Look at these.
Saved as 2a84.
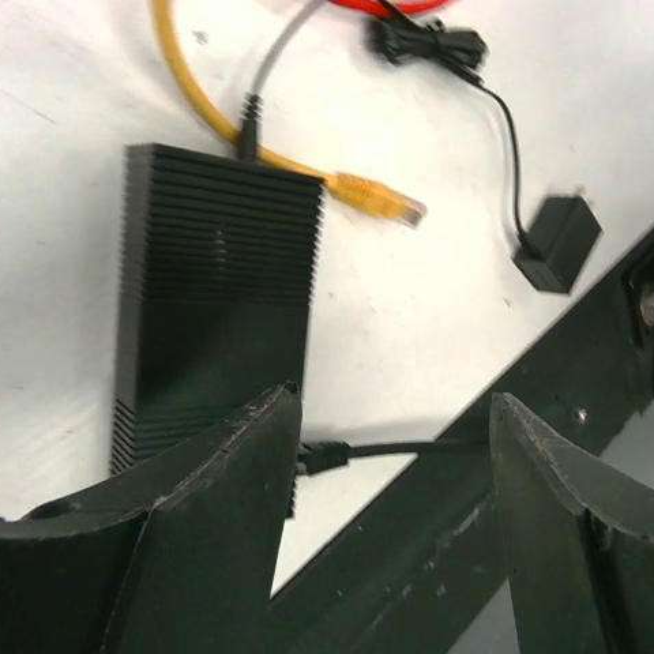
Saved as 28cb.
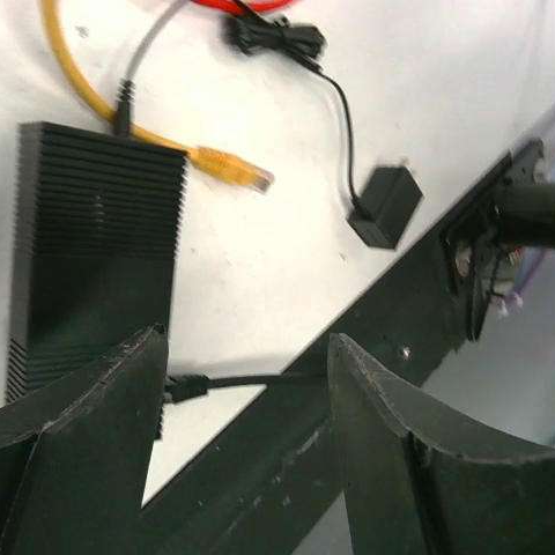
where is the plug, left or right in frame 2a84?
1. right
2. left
1. right
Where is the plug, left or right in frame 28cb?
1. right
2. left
1. right
